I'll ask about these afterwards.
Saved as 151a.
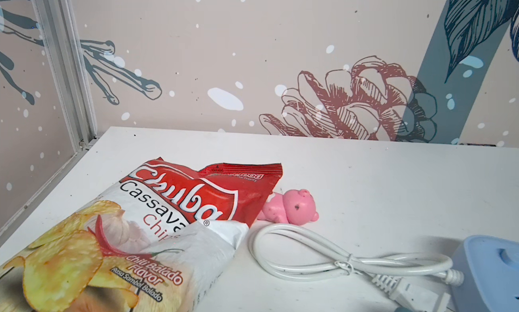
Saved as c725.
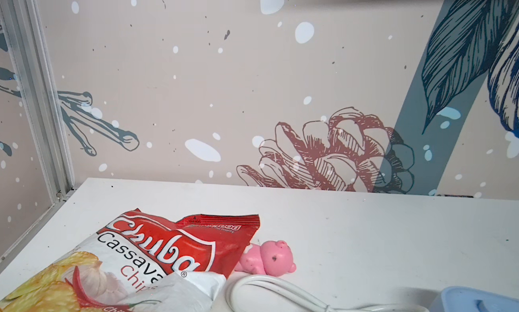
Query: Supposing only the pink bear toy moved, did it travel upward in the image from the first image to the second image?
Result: no
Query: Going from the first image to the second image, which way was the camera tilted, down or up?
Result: up
